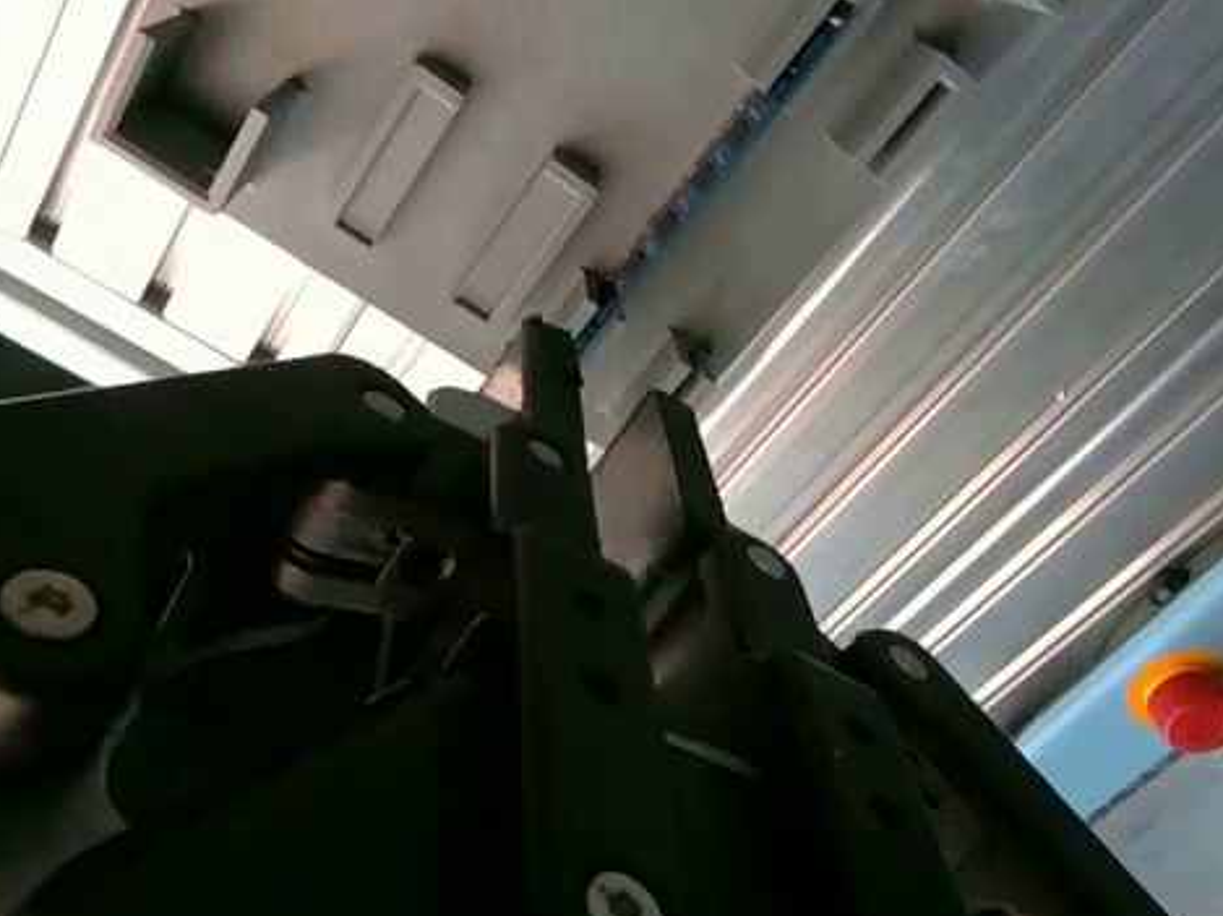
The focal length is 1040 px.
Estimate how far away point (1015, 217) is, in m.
0.323
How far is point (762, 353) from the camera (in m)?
0.349
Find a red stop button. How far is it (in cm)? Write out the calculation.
Pixel: (1193, 700)
Opposite edges: (1187, 651), (1187, 752)
Size in the image = 752 − 651 = 101 px
Real size ≈ 3.6 cm
Depth = focal length × real size ÷ size in the image = 1040 × 3.6 ÷ 101 = 37.1 cm
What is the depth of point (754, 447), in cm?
36.8
